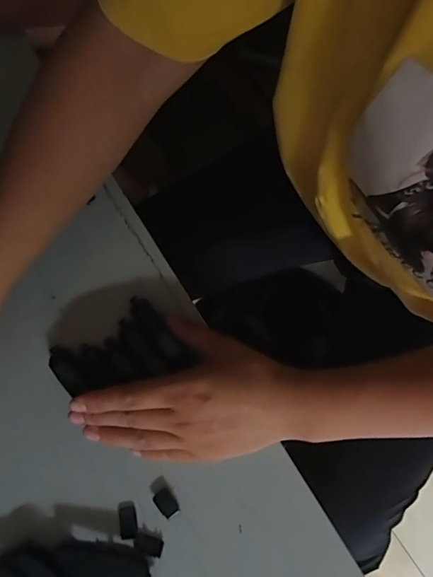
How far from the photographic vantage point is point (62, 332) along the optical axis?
0.366 metres

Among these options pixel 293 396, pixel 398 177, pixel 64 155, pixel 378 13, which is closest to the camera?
pixel 378 13

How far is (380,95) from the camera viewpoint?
232 mm

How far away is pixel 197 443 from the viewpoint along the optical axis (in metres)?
0.318

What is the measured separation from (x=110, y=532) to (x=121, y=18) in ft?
1.113

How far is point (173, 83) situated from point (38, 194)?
0.370 feet

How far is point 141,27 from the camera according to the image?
0.804 feet

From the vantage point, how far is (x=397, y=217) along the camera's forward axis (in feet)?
0.890

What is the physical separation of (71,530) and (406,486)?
30.9cm

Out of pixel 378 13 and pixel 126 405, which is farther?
pixel 126 405

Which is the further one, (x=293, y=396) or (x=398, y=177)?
(x=293, y=396)

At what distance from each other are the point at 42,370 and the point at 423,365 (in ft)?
1.111

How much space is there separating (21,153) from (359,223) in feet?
0.769

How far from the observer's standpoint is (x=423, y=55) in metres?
0.210

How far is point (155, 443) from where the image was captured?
321mm

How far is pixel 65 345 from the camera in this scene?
0.363 meters

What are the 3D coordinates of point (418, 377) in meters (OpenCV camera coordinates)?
(0.135, 0.060, 0.303)

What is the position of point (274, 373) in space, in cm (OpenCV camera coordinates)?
(4.1, 6.0, 31.8)

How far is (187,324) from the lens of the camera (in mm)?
356

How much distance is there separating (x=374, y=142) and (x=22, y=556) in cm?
36.6

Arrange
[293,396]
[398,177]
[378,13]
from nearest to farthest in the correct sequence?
[378,13], [398,177], [293,396]

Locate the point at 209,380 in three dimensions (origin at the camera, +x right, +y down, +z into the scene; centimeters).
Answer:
(-0.5, 6.3, 31.1)

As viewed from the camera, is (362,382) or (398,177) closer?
(398,177)
